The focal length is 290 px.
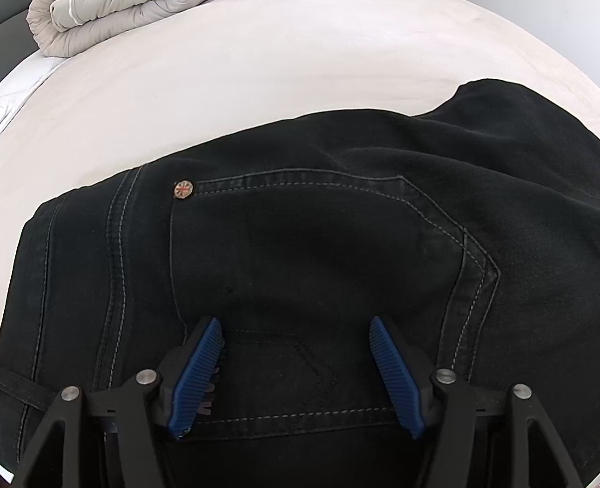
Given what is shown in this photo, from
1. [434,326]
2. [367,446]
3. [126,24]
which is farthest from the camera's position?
[126,24]

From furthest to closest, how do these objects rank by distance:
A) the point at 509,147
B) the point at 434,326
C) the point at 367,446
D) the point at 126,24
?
the point at 126,24 > the point at 509,147 > the point at 434,326 > the point at 367,446

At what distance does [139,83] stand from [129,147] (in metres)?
0.155

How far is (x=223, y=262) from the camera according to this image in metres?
0.117

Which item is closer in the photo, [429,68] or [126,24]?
[429,68]

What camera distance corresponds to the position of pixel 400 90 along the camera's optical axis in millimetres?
226

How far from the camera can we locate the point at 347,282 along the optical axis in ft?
0.383

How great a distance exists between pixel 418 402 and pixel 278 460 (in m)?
0.059

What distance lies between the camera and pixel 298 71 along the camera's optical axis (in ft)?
0.827

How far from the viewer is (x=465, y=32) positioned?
0.355m

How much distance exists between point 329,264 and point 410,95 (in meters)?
0.194

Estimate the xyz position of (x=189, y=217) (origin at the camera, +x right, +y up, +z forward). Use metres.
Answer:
(-0.050, 0.012, 0.124)

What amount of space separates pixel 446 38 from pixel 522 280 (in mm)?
422

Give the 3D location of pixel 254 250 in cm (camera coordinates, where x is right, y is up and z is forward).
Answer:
(-1.9, -0.3, 11.9)

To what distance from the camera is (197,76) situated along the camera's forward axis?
0.269m

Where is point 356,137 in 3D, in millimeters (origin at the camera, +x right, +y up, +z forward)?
(31, 59, 150)

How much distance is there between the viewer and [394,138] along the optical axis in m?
0.149

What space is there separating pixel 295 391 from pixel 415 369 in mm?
47

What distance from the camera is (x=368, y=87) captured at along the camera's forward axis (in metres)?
0.229

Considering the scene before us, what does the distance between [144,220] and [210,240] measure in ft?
0.137

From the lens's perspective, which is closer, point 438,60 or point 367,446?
point 367,446

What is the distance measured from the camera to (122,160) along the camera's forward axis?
0.199 metres
